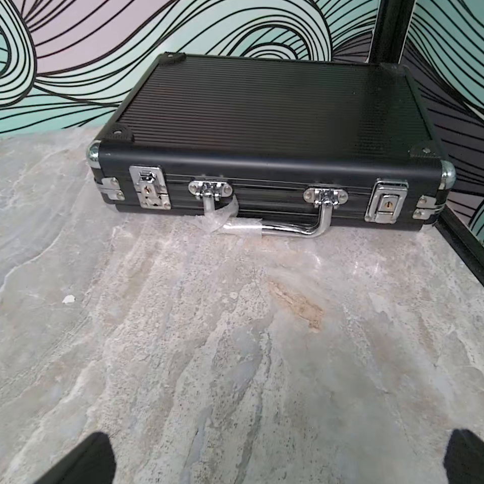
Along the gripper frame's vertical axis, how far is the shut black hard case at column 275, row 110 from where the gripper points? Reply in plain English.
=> About 0.061 metres up.
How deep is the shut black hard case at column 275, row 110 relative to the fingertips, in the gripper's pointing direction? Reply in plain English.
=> Estimated 0.286 metres.
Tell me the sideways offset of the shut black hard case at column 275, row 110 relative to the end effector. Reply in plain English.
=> Approximately 0.005 metres to the right.
